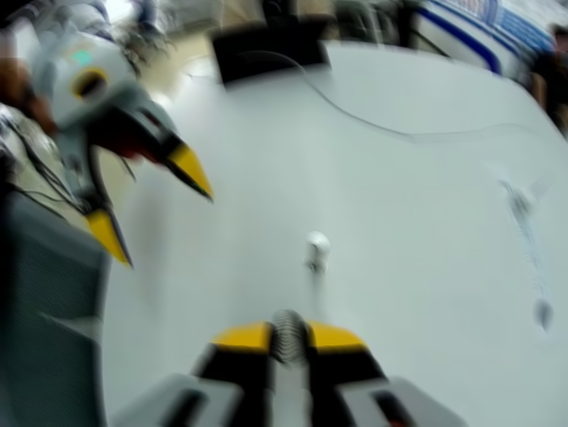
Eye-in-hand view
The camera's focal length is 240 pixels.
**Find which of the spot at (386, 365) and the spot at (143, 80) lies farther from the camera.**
The spot at (143, 80) is further.

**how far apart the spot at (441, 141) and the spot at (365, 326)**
I'd say 11.8 inches.

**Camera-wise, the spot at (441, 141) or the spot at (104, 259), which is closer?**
That's the spot at (104, 259).

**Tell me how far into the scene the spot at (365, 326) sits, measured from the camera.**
7.6 inches.

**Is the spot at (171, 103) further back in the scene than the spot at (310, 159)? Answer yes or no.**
Yes

